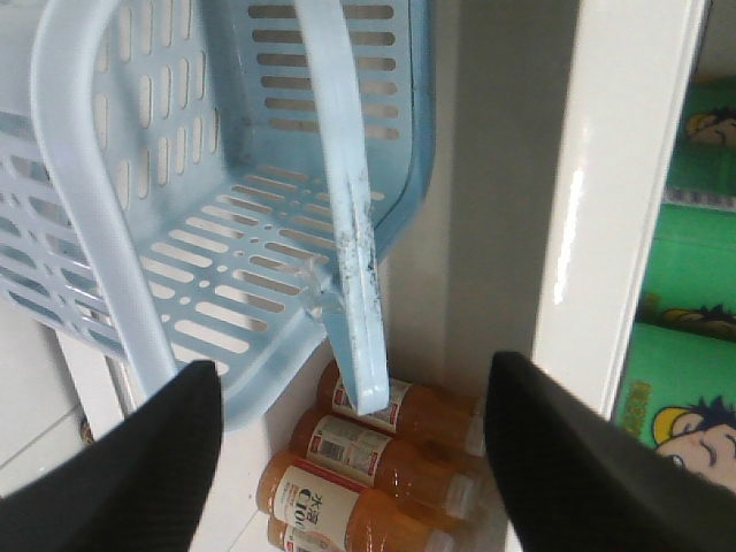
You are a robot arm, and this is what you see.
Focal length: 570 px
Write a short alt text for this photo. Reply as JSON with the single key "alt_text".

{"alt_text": "A light blue plastic basket with a handle, next to orange-brown bottles and green packages with a cartoon face"}

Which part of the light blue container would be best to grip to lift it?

its handle

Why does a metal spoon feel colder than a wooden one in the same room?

Metal conducts heat away from your hand faster than wood does.

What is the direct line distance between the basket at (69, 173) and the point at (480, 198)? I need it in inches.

~18.2 inches

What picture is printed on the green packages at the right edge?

a cartoon face with spiky dark hair

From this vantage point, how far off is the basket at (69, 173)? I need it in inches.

~6.8 inches

